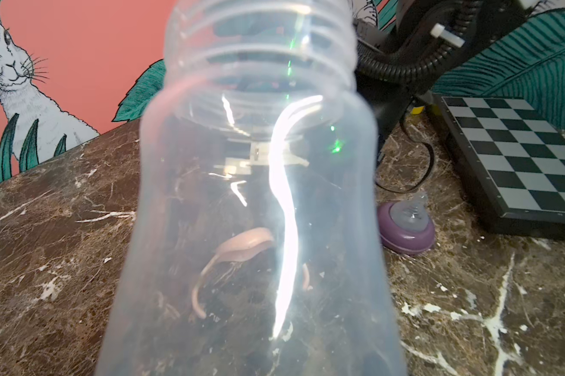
For my lab report, what is the width of the purple nipple collar (mm)? Roughly is fine. Leave out the unit.
59
Work out which of the purple nipple collar and the checkerboard is closer to the camera.
purple nipple collar
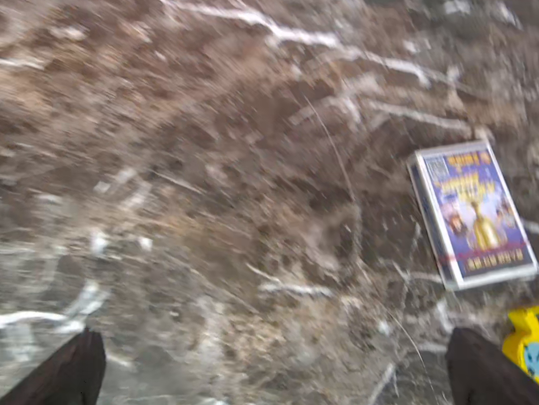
For my lab report, what is the width of the small playing-card box (mm)? Roughly is fine. Leave out the unit.
65
